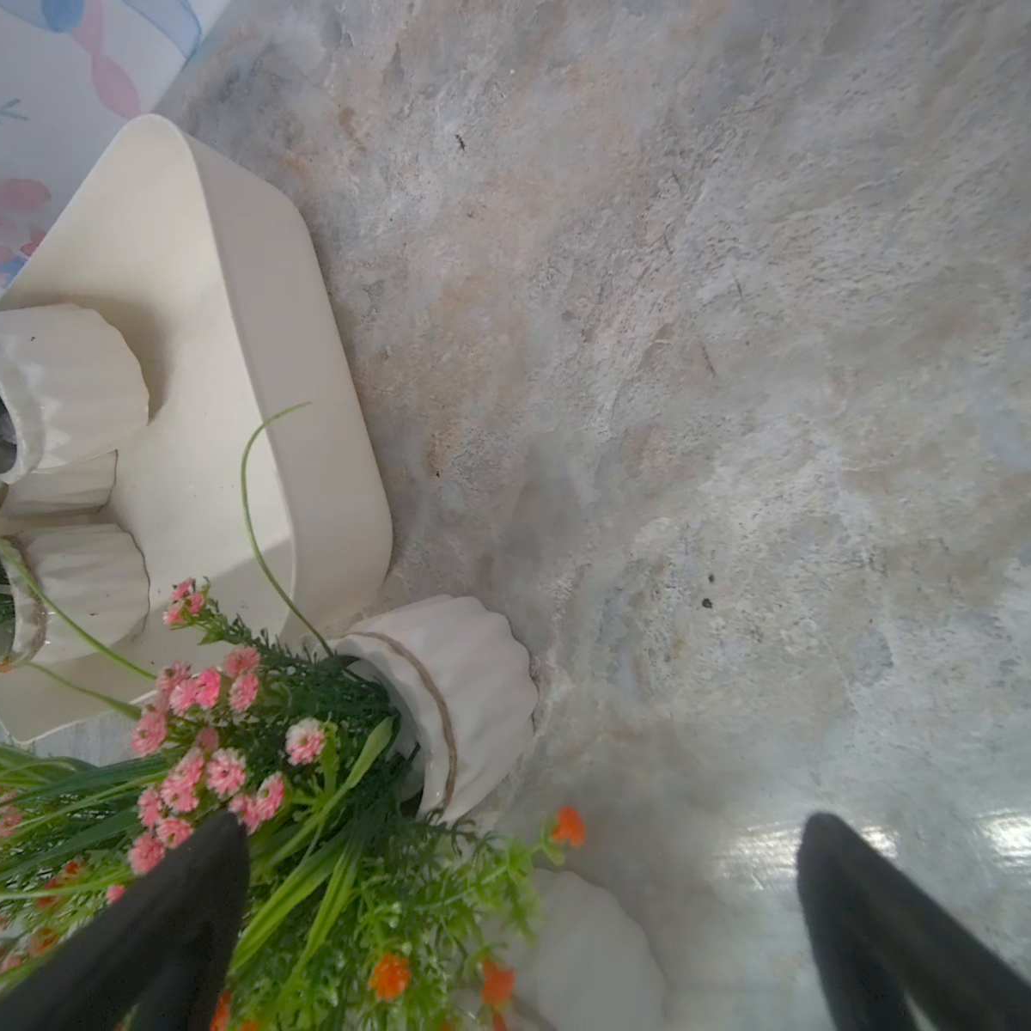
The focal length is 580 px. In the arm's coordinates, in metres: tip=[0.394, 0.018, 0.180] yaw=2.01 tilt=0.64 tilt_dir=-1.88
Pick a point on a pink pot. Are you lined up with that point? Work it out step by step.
Pink pot: at (456, 697)
Spot straight below the gripper: (731, 624)
Gap right in the image ~ -0.101 m
Gap up in the image ~ -0.029 m
Image right, in the arm's axes = (cos(yaw), sin(yaw)) = (cos(2.01), sin(2.01)) = (-0.425, 0.905)
Image up, in the arm's axes = (-sin(yaw), cos(yaw)) = (-0.905, -0.425)
Move = gap right * image right + gap up * image up = -0.101 * (-0.425, 0.905) + (-0.029) * (-0.905, -0.425) = (0.069, -0.079) m
Goal = tip + move = (0.394, 0.018) + (0.069, -0.079) = (0.463, -0.061) m
Length of the move = sqrt(0.069**2 + (-0.079)**2) = 0.105 m
Lined up (within 0.02 m)? 0.105 >= 0.02, so no
